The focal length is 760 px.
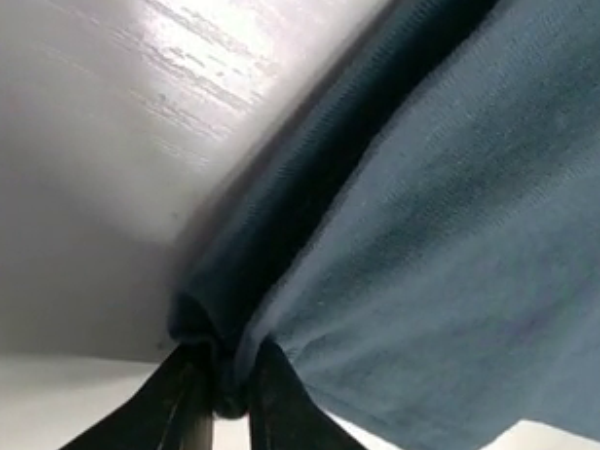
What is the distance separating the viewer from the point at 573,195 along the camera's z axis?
6.03 inches

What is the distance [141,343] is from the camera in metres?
0.137

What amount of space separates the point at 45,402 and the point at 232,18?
8.3 centimetres

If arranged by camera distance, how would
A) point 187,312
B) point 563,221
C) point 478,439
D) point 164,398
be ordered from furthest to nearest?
point 478,439 > point 563,221 > point 187,312 > point 164,398

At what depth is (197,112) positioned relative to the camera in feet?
0.334

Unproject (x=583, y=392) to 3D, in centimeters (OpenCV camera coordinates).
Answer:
(9.4, 5.6, 25.5)

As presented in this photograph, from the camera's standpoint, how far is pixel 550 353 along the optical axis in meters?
0.200

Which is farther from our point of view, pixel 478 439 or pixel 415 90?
pixel 478 439

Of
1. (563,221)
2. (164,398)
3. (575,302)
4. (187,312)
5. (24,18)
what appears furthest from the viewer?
(575,302)

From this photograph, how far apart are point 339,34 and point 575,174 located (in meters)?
0.063

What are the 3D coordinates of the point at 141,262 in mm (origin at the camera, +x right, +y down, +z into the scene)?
(-25, 6, 120)

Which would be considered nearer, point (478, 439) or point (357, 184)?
point (357, 184)

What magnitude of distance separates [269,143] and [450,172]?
0.107 ft

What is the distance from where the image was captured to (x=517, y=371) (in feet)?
0.650

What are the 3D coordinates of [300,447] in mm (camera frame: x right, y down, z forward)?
(0, 26, 88)

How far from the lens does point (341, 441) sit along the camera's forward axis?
9.0cm

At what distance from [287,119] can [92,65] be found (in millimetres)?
31

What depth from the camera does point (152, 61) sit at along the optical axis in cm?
9.3

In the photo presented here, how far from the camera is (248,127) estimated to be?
108mm

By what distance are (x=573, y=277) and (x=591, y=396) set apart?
0.339 ft

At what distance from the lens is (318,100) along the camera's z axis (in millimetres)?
110

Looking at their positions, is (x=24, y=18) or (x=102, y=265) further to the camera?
(x=102, y=265)

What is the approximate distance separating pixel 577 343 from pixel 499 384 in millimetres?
27
